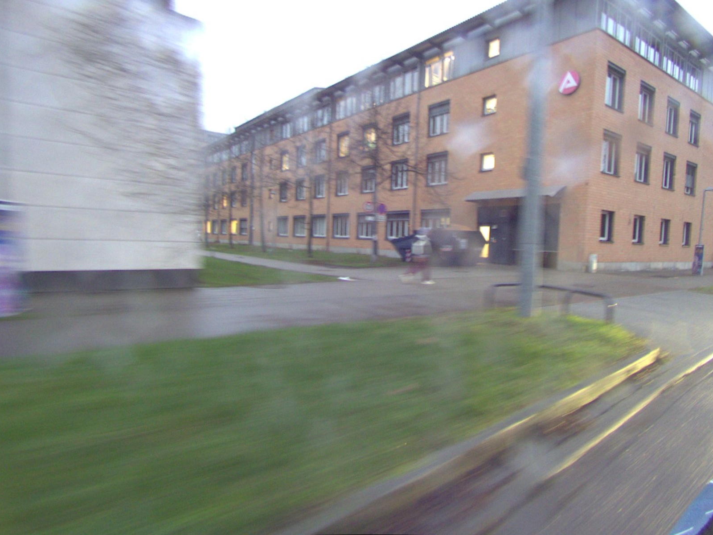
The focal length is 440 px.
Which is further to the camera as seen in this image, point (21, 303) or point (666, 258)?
point (666, 258)

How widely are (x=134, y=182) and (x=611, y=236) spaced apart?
22173 mm

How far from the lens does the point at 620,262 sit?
22622mm

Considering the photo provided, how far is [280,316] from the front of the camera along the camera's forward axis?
7.11 m

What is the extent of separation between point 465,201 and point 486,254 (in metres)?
3.59

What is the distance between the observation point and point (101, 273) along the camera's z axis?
361 inches

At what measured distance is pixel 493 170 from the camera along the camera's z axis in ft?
81.8

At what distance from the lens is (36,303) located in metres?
7.35

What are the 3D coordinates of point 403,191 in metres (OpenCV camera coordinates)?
(3.38, -5.15, 31.19)

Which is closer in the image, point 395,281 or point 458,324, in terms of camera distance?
point 458,324

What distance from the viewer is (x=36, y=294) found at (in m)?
8.29

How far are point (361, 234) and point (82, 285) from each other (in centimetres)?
2789

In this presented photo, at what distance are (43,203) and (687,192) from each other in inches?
1302

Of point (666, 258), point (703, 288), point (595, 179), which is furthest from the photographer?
point (666, 258)

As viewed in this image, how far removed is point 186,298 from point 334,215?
1214 inches

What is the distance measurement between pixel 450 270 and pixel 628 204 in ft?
37.6

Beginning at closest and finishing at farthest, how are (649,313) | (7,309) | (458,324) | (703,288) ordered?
(458,324) → (7,309) → (649,313) → (703,288)

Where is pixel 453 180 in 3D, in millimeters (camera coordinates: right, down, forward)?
(6106, -5229, 27383)

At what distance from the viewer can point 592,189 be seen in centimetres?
2054

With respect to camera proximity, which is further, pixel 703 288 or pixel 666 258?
pixel 666 258

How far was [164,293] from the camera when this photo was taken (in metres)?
9.08

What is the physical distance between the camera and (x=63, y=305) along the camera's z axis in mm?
7361

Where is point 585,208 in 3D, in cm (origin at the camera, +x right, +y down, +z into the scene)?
(1090, -267, 2067)
